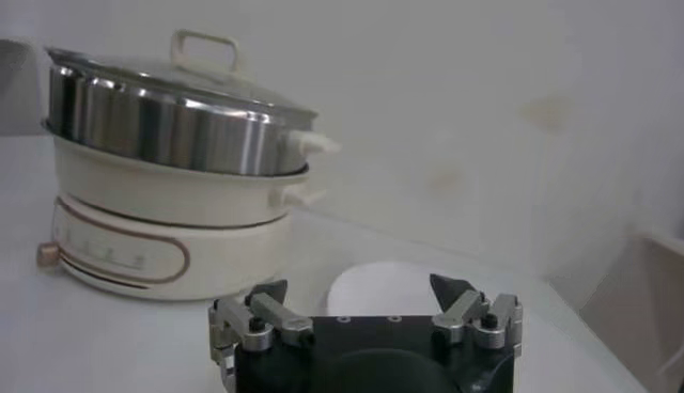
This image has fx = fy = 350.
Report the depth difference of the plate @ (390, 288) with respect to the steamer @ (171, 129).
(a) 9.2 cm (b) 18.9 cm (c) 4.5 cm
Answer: b
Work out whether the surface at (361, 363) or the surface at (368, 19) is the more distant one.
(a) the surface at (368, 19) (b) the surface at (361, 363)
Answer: a
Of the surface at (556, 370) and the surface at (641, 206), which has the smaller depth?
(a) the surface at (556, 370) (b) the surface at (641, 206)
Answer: a
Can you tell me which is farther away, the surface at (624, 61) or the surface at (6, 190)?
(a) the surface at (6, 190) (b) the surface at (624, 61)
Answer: b
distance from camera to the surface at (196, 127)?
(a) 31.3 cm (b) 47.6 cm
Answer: a
